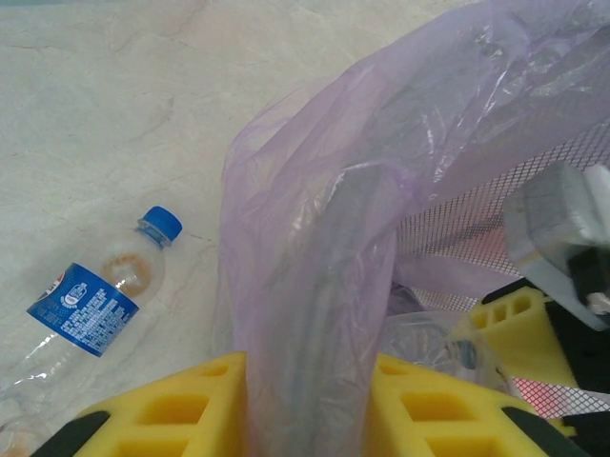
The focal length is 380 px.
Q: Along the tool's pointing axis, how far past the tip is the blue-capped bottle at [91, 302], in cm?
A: 13.1cm
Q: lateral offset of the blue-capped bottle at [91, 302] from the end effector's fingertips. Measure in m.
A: left 0.137m
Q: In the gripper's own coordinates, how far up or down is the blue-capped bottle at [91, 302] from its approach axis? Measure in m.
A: down 0.078m
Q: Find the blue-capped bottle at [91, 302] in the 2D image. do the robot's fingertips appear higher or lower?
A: lower
